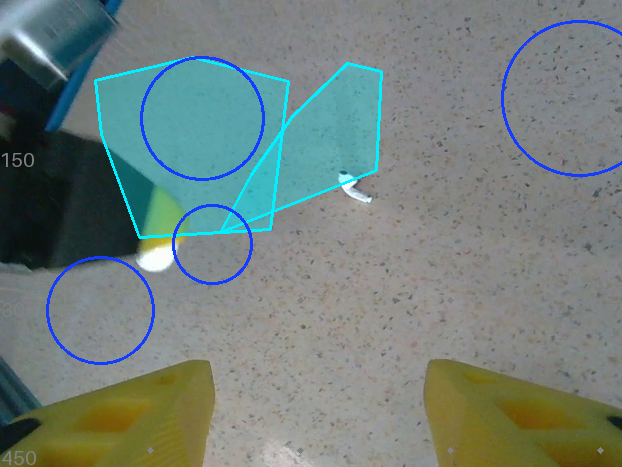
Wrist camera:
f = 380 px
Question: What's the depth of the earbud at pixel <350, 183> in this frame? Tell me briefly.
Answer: The earbud at pixel <350, 183> sits about 284 millimeters away.

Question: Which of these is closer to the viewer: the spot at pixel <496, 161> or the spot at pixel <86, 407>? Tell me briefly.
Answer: The spot at pixel <86, 407> is nearer.

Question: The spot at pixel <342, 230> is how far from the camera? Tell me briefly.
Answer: Around 285 millimeters.

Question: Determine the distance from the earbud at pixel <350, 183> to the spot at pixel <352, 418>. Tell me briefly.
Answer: Close to 161 millimeters.

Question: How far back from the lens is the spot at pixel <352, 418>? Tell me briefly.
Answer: 238 millimeters.

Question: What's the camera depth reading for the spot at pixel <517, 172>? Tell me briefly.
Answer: Depth: 234 millimeters.

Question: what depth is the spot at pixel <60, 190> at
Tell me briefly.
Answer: That's 152 millimeters.

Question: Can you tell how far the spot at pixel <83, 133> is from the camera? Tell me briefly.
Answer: Estimated at 560 millimeters.

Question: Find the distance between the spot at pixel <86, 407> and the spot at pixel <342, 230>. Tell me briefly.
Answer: roughly 228 millimeters

